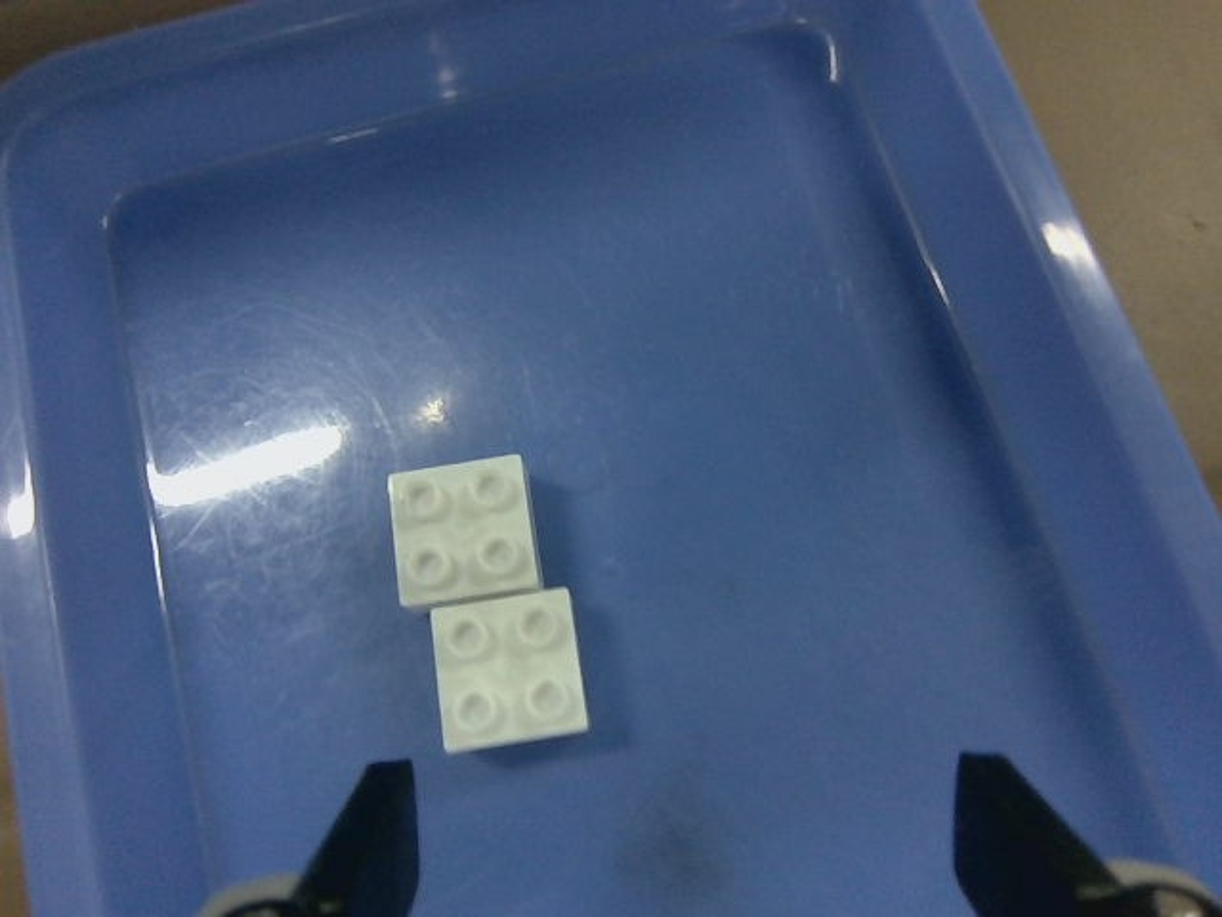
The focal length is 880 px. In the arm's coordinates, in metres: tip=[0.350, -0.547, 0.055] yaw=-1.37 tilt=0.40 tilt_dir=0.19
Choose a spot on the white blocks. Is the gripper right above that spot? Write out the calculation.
White blocks: pixel (487, 597)
Spot straight below the gripper: (667, 773)
Gap right in the picture ≈ -0.040 m
Gap up in the picture ≈ 0.039 m
Picture right, in the arm's axes = (cos(yaw), sin(yaw)) = (cos(-1.37), sin(-1.37)) = (0.199, -0.980)
Picture up, in the arm's axes = (-sin(yaw), cos(yaw)) = (0.980, 0.199)
Move = gap right × picture right + gap up × picture up = -0.040 × (0.199, -0.980) + 0.039 × (0.980, 0.199) = (0.030, 0.047) m
New position = tip + move = (0.350, -0.547) + (0.030, 0.047) = (0.380, -0.500) m
Length of the move = √(0.030² + 0.047²) = 0.056 m
Lined up (within 0.02 m)? 0.056 ≥ 0.02, so no
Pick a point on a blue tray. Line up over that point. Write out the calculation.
Blue tray: pixel (764, 381)
Spot straight below the gripper: (667, 773)
Gap right in the picture ≈ 0.029 m
Gap up in the picture ≈ 0.097 m
Picture right, in the arm's axes = (cos(yaw), sin(yaw)) = (cos(-1.37), sin(-1.37)) = (0.199, -0.980)
Picture up, in the arm's axes = (-sin(yaw), cos(yaw)) = (0.980, 0.199)
Move = gap right × picture right + gap up × picture up = 0.029 × (0.199, -0.980) + 0.097 × (0.980, 0.199) = (0.101, -0.009) m
New position = tip + move = (0.350, -0.547) + (0.101, -0.009) = (0.451, -0.556) m
Length of the move = √(0.101² + (-0.009)²) = 0.101 m
Already lined up (within 0.02 m)? 0.101 ≥ 0.02, so no
